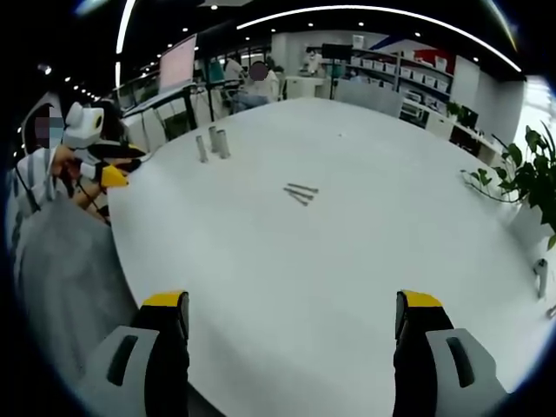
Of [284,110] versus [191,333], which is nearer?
[191,333]

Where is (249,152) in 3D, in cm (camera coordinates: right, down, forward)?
(-8.6, -14.0, 40.7)

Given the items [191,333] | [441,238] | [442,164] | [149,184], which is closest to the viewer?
[191,333]

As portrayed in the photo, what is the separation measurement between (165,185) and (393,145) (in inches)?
24.07

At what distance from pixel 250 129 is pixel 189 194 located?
32.6 cm

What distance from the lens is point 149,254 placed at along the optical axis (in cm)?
20.8

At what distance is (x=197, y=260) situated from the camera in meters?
0.21

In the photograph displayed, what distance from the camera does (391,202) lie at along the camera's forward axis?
0.28m

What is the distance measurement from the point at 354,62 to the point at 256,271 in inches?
216.42

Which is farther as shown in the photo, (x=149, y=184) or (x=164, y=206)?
(x=149, y=184)

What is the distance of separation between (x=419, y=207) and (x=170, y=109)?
2200 mm

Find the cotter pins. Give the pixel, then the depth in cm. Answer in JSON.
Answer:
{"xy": [301, 192], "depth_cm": 29.8}

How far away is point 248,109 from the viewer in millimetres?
1946

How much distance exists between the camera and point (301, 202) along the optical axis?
11.00 inches

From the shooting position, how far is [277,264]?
20.5 cm

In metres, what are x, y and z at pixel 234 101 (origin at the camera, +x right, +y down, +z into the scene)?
(-0.620, -1.335, 1.858)

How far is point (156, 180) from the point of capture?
0.35m

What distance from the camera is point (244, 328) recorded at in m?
0.15
